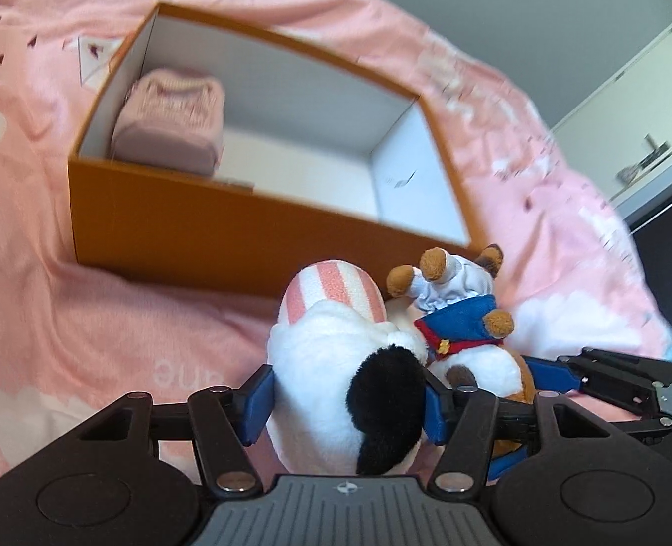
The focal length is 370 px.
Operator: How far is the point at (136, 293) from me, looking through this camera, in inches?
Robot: 8.8 inches.
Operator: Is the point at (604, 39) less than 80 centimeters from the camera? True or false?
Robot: False.
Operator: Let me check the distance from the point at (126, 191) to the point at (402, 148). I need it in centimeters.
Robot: 31.2 centimeters.
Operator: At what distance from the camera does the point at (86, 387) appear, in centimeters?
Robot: 17.4 centimeters.
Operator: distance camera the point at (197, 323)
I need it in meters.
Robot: 0.240 meters.
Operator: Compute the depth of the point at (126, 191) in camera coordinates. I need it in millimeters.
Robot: 159 millimeters.
